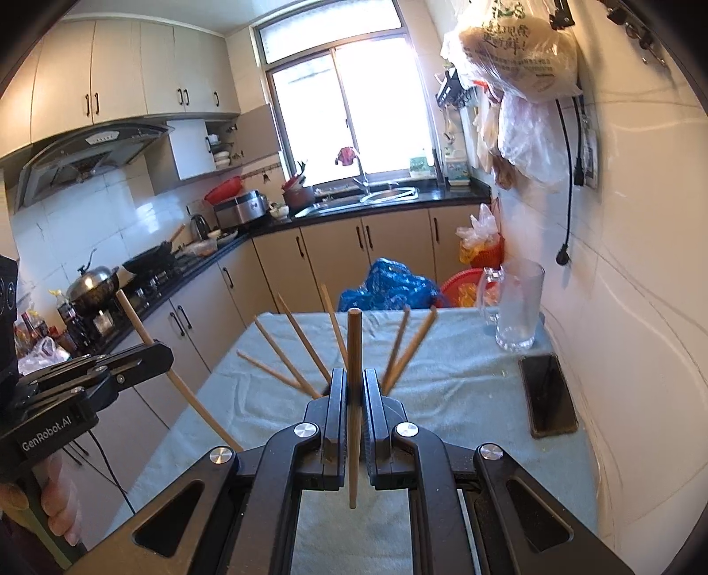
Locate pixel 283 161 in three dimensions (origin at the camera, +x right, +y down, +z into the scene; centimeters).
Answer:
(-50.4, -110.9, 184.2)

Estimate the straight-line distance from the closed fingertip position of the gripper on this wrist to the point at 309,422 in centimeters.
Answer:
4.5

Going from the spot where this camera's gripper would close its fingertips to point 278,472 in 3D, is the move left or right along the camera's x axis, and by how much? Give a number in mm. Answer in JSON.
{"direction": "left", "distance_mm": 20}

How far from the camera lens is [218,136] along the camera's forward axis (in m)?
1.696

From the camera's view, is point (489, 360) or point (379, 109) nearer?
point (489, 360)

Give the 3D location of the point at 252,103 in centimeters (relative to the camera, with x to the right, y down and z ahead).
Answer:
(-75.1, -157.4, 158.5)

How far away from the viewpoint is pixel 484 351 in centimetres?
44.8

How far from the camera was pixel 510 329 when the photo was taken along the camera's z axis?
1.381 ft

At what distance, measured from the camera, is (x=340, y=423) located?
8.4 centimetres

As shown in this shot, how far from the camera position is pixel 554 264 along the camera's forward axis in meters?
0.581

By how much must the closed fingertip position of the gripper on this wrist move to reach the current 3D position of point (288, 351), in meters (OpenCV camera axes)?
(-0.131, 0.062, 0.444)

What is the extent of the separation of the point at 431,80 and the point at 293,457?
205.5 cm

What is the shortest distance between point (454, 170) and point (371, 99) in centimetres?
80.0

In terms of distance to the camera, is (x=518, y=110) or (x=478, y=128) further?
(x=478, y=128)

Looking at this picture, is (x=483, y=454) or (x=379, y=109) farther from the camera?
(x=379, y=109)

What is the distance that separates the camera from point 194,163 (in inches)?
53.66

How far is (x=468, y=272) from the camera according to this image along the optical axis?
2.947 ft

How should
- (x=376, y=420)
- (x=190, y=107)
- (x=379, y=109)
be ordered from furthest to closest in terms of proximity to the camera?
(x=379, y=109), (x=190, y=107), (x=376, y=420)

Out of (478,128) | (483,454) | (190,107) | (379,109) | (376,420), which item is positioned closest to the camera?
(483,454)

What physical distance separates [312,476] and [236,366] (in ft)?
1.812

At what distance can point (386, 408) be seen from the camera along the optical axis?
0.310ft

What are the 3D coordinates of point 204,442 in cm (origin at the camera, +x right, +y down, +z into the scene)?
(-25.2, 23.9, 38.4)

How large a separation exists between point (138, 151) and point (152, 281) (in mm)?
800

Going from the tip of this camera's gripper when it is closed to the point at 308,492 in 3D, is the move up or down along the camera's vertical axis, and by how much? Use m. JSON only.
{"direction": "down", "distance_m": 0.211}

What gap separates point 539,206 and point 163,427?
1.628 m

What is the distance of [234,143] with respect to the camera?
177.4cm

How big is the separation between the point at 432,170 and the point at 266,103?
4.448ft
